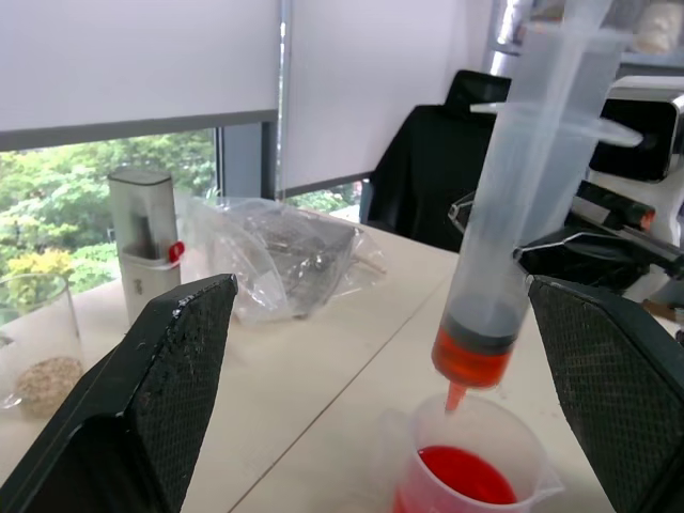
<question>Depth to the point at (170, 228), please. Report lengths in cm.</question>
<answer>About 46.5 centimetres.</answer>
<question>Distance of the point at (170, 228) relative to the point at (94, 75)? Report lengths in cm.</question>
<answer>About 41.0 centimetres.</answer>
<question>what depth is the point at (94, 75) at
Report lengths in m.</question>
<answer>About 0.684 metres.</answer>
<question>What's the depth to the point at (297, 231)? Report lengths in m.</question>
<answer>About 0.597 metres.</answer>
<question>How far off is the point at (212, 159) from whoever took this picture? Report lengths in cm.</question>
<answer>About 114.7 centimetres.</answer>
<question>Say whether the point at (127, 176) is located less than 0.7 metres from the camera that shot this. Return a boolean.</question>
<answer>True</answer>
